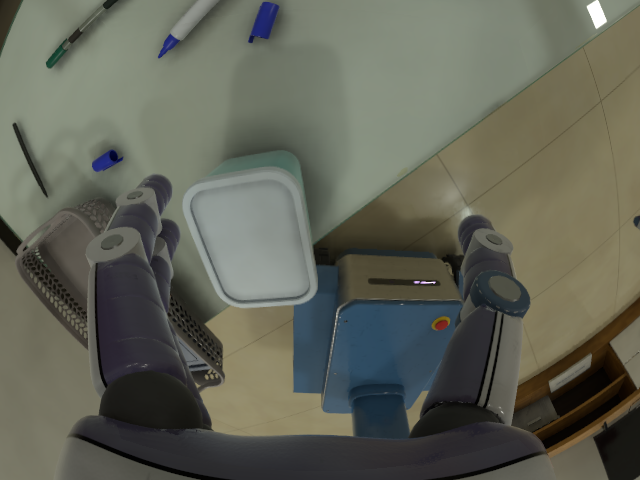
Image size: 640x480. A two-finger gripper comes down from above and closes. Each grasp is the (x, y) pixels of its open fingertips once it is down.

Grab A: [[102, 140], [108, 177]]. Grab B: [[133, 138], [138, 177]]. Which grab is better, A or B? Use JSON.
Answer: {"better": "A", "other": "misses"}

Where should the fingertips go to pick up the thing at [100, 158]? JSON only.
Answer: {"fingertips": [[105, 142], [117, 172]]}

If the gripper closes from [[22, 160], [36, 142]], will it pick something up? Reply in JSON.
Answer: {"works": true}

